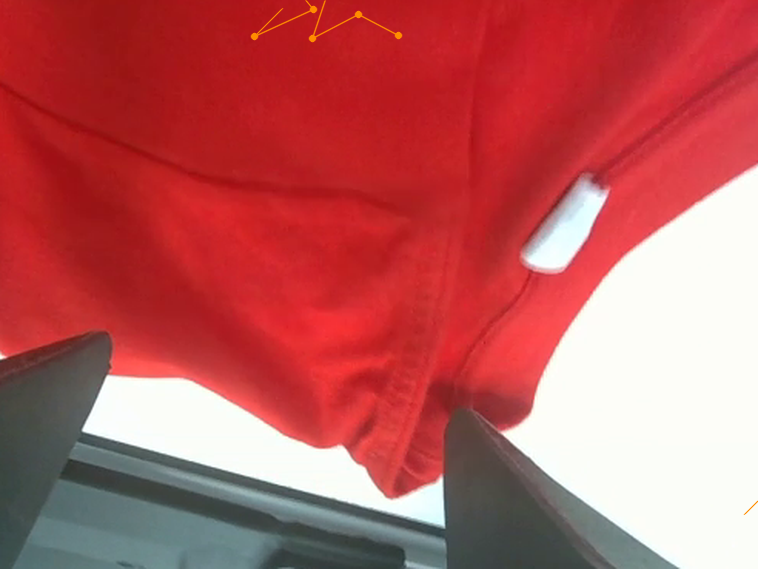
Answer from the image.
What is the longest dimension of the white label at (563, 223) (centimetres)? 3 centimeters
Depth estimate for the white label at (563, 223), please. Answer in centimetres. 16 centimeters
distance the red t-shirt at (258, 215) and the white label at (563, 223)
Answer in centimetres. 8 centimeters
